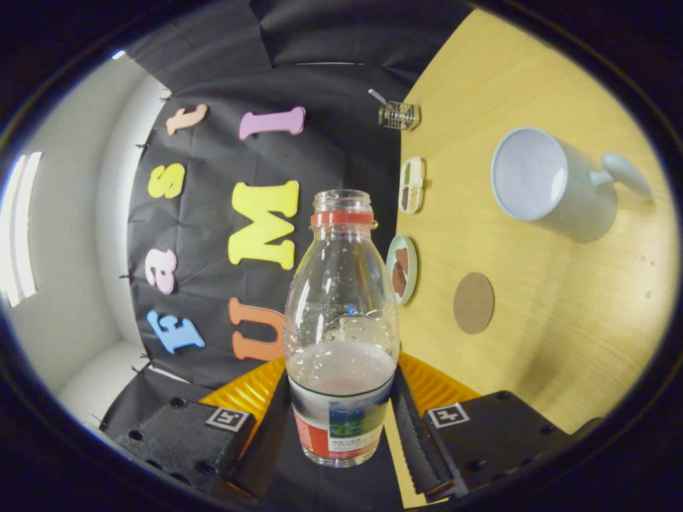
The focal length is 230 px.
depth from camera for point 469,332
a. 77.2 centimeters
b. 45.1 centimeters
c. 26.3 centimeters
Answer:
c.
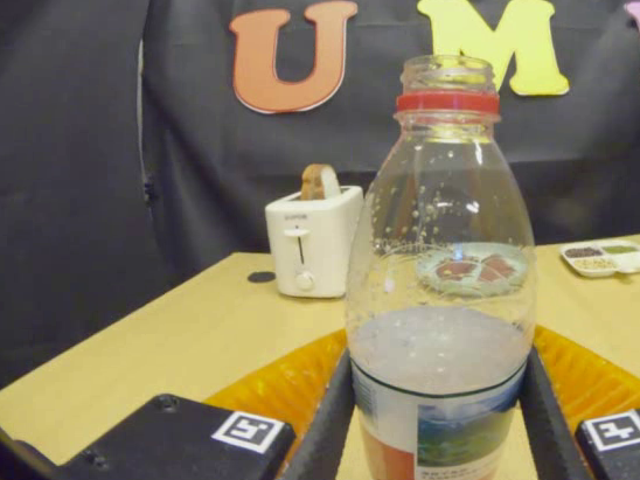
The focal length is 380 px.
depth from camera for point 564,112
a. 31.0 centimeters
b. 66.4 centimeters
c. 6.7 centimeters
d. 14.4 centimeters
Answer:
b.
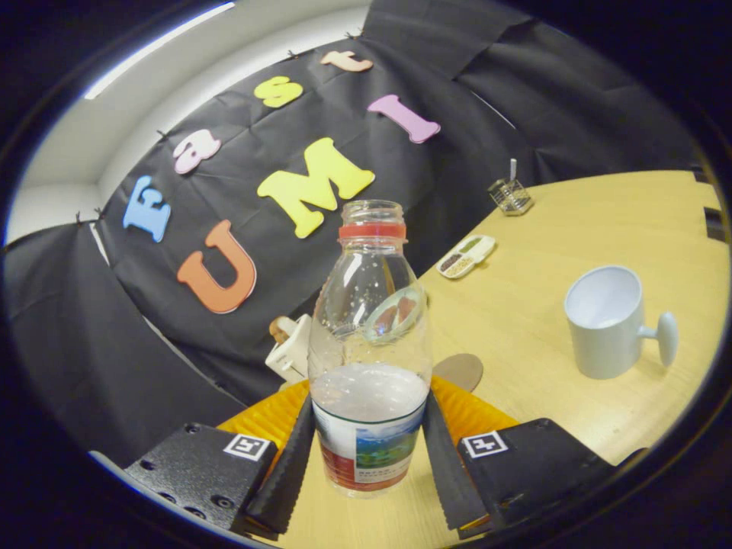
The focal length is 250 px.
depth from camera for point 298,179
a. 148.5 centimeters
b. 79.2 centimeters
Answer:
b.
